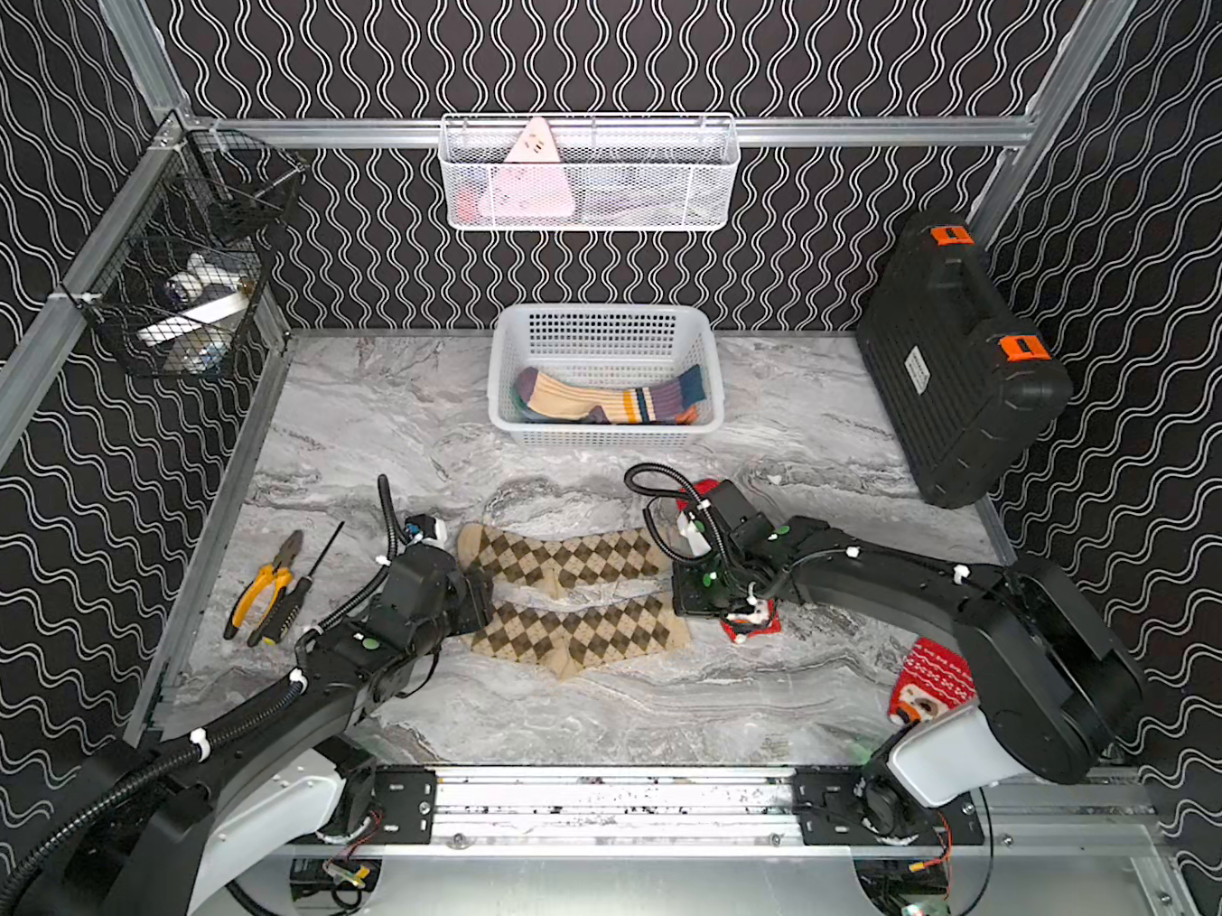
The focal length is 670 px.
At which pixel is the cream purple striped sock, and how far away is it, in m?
(536, 393), 1.104 m
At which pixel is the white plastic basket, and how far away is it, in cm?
(573, 376), 115.8 cm
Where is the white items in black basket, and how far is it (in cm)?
(198, 330), 74.4 cm
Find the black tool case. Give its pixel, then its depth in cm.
(944, 370), 93.5 cm
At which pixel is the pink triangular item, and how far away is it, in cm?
(533, 182), 87.8 cm
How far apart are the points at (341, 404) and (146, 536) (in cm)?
34.8
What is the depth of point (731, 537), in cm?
71.9
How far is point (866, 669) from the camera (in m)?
0.86
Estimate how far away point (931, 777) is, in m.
0.61
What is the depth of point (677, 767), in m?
0.79
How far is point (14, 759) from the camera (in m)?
0.67
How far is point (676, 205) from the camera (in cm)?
90.8
